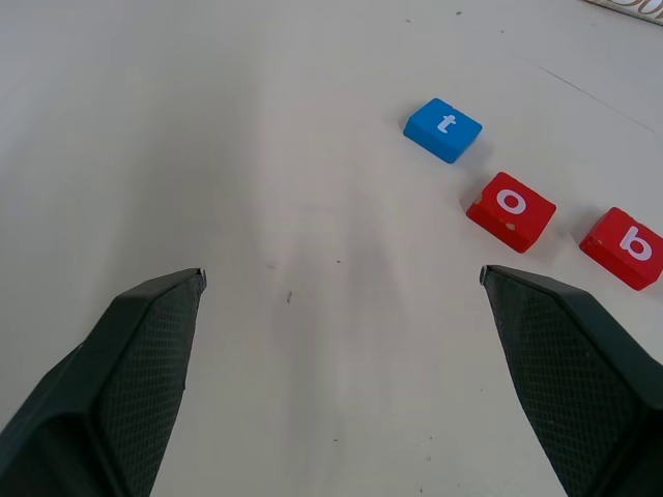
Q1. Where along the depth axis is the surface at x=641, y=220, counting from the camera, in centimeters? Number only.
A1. 20.9

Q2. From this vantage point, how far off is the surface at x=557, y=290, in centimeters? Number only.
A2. 7.6

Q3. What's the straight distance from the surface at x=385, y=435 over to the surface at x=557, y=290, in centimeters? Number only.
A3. 8.0

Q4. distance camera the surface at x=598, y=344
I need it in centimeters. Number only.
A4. 6.4

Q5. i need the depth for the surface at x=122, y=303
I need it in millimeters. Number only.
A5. 72

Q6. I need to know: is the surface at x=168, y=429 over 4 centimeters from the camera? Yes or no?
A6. Yes.

